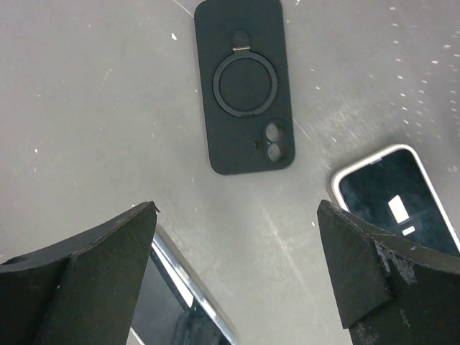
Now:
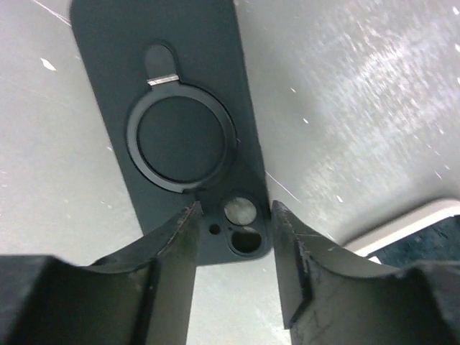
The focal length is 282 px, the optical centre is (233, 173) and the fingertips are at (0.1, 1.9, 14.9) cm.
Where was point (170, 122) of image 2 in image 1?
[240, 72]
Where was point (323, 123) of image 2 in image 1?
[327, 91]
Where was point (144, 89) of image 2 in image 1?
[229, 52]
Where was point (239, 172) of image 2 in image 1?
[277, 106]
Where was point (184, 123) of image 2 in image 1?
[248, 74]
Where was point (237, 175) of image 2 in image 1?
[276, 109]
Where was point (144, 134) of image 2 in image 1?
[223, 78]
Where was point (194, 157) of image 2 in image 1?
[251, 95]
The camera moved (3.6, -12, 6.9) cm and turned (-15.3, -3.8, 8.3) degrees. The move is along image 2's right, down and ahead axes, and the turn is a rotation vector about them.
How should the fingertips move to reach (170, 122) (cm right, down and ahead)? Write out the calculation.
Match in image 1: (240, 72)
Lens distortion: small
With the camera's turn undone = (240, 72) rotated by (15.3, 3.8, -8.3) degrees = (238, -26)
Shift in y = -26 - 122 = -148 px
Pixels from centre = -26 - 173 = -199 px
Depth = (focal length * move down - pixels from centre * move ahead) / shift = (282 * (-12) - (-199) * 6.9) / (-148) = (-3384 - (-1373.1)) / (-148) = -2010.9 / (-148) = 13.6 cm
Right of the camera = (x - centre x) * depth / focal length = (170 - 233) * 13.6 / 282 = -3.0 cm
Down from the camera = (y - centre y) * depth / focal length = (122 - 173) * 13.6 / 282 = -2.5 cm
From the fingertips = (right, down, depth) - fingertips = (-3.0, -2.5, 13.6) - (0.1, 1.9, 14.9) = (-3.1, -4.4, -1.3) cm
Would the fingertips close on that exact spot? no
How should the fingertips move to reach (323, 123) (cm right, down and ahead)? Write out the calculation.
Match in image 1: (327, 91)
Lens distortion: small
With the camera's turn undone = (327, 91) rotated by (15.3, 3.8, -8.3) degrees = (342, -20)
Shift in y = -20 - 123 = -143 px
Pixels from centre = -20 - 173 = -193 px
Depth = (focal length * move down - pixels from centre * move ahead) / shift = (282 * (-12) - (-193) * 6.9) / (-143) = (-3384 - (-1331.7)) / (-143) = -2052.3 / (-143) = 14.4 cm
Right of the camera = (x - centre x) * depth / focal length = (323 - 233) * 14.4 / 282 = 4.6 cm
Down from the camera = (y - centre y) * depth / focal length = (123 - 173) * 14.4 / 282 = -2.6 cm
From the fingertips = (right, down, depth) - fingertips = (4.6, -2.6, 14.4) - (0.1, 1.9, 14.9) = (4.5, -4.5, -0.5) cm
Would the fingertips close on that exact spot? no
